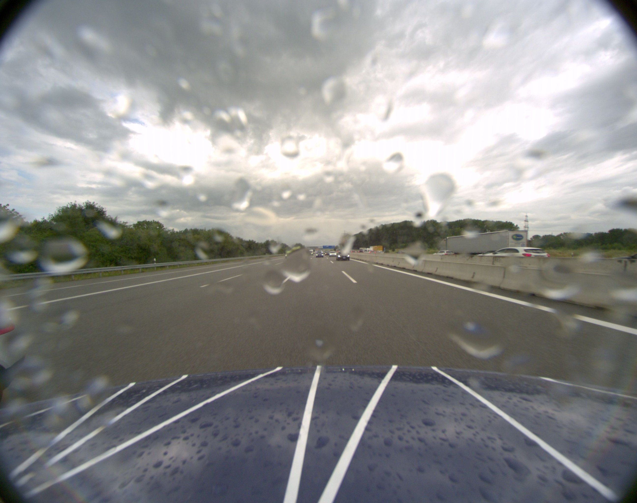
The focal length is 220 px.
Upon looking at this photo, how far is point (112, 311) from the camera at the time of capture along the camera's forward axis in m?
6.83

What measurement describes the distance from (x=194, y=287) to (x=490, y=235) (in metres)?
37.5

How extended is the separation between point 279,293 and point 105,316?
17.2 feet

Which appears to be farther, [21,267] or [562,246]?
[562,246]

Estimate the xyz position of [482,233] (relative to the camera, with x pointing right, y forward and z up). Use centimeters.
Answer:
(2449, 3372, 304)

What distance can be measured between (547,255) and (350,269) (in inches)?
484

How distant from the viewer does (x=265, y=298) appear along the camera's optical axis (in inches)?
316

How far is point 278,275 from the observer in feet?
50.5

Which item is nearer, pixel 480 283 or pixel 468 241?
pixel 480 283

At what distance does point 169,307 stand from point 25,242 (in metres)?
29.5

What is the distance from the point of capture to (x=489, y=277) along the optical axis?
8.55 m

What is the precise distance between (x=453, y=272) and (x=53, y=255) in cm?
3518

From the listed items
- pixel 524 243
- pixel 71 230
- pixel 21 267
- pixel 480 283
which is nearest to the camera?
pixel 480 283

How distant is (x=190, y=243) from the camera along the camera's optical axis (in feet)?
162

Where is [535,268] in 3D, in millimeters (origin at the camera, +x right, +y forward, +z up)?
(10952, 11342, -707)

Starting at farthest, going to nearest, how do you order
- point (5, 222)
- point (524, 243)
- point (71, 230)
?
point (5, 222)
point (524, 243)
point (71, 230)

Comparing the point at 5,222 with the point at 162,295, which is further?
the point at 5,222

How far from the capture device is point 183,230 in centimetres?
5717

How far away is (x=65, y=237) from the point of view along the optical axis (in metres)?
24.8

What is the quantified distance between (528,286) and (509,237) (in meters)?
28.7

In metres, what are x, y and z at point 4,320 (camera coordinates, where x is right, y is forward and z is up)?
(-3.20, 2.27, -0.68)

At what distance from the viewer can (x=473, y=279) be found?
30.7ft

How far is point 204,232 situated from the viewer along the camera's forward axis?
5941 cm
